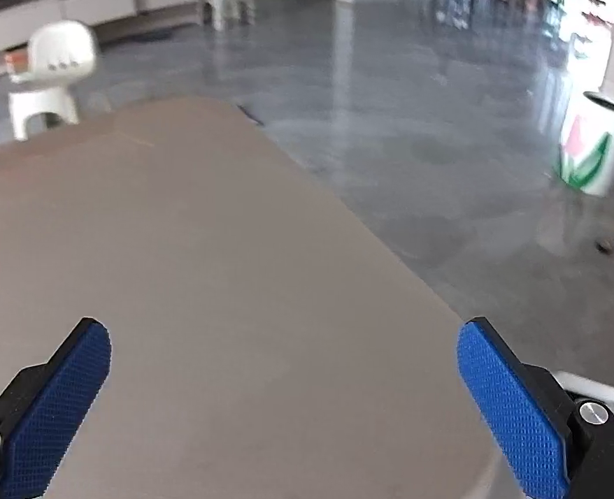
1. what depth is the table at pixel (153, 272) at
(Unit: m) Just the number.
0.366
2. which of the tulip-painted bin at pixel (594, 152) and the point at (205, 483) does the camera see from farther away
tulip-painted bin at pixel (594, 152)
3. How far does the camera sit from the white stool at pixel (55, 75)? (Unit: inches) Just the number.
49.7
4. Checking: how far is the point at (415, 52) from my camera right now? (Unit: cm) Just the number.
234.4
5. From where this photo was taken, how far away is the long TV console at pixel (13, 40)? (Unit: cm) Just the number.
193.4
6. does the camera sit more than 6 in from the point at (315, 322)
yes
